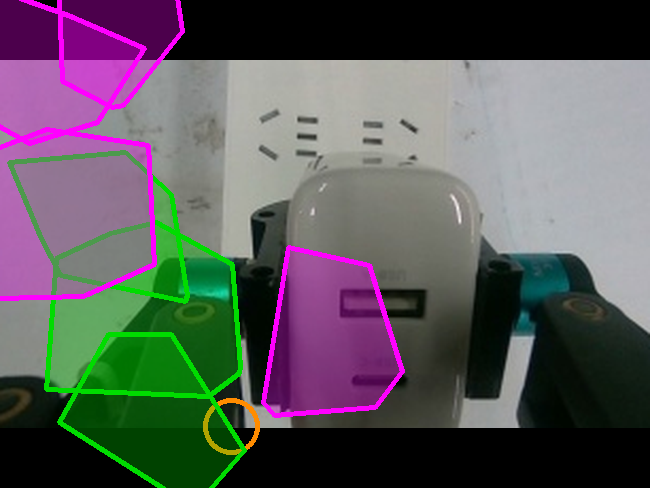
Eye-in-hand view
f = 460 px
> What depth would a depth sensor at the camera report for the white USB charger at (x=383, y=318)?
The camera is separated from the white USB charger at (x=383, y=318) by 8.8 cm.
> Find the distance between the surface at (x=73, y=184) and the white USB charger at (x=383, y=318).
The distance of the surface at (x=73, y=184) from the white USB charger at (x=383, y=318) is about 16.0 cm.
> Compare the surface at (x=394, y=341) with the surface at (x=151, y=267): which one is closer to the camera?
The surface at (x=394, y=341) and the surface at (x=151, y=267) differ in depth, and the closer of them is the surface at (x=394, y=341).
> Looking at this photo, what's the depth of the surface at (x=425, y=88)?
In this image, the depth of the surface at (x=425, y=88) is roughly 18.0 cm.
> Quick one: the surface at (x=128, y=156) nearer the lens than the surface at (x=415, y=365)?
no
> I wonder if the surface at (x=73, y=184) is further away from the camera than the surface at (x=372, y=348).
yes
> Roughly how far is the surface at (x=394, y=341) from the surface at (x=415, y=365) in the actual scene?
The surface at (x=415, y=365) lies at a distance from the surface at (x=394, y=341) of about 0.7 cm.
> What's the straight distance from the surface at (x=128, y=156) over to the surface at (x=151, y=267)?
The straight-line distance between the surface at (x=128, y=156) and the surface at (x=151, y=267) is 4.7 cm.
